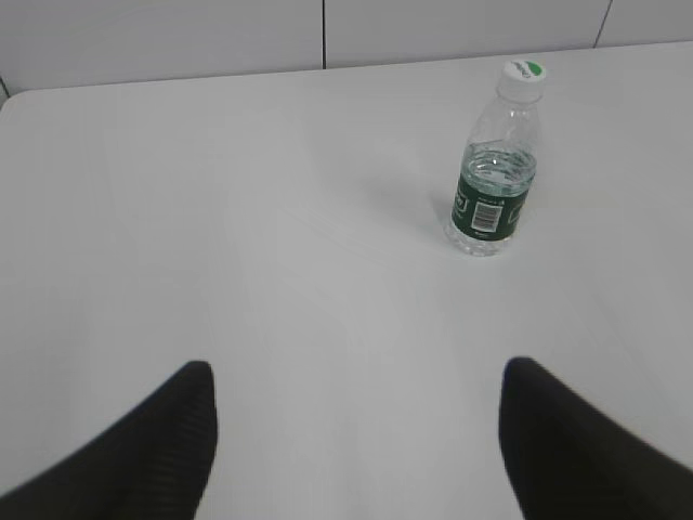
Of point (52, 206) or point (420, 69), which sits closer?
point (52, 206)

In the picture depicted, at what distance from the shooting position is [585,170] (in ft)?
1.854

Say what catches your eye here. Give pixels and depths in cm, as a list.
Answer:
- bottle (493, 179): 41.9 cm

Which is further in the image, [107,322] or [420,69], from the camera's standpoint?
[420,69]

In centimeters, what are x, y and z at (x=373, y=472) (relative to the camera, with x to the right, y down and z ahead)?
(1.7, 14.6, 34.0)

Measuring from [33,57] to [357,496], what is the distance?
601 mm

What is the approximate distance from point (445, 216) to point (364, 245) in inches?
3.46

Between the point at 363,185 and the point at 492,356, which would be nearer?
the point at 492,356

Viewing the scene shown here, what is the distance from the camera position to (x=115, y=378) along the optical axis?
1.261 ft

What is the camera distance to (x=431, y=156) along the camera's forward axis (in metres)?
0.572

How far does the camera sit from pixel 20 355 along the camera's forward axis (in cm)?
39.8

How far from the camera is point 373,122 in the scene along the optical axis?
2.011 feet

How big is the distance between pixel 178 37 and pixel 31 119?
190 millimetres

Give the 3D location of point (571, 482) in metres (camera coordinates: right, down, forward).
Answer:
(0.036, 0.038, 0.085)

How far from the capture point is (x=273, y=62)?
68.0 cm

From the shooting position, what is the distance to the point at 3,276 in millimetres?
449

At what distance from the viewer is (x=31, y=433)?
35.6 cm

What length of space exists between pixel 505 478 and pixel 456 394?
0.061 meters
